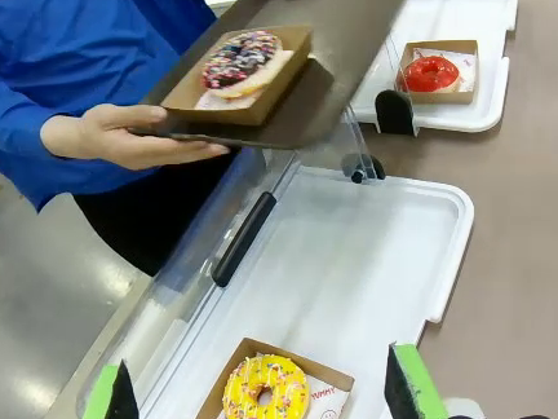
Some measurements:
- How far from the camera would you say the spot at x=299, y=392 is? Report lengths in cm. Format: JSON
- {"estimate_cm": 45.1}
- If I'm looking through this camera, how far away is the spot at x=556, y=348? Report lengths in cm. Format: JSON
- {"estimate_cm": 41.4}
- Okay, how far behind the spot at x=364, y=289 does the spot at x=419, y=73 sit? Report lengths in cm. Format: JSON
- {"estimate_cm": 16.0}
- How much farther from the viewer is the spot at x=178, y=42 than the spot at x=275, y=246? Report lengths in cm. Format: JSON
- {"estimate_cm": 19.0}
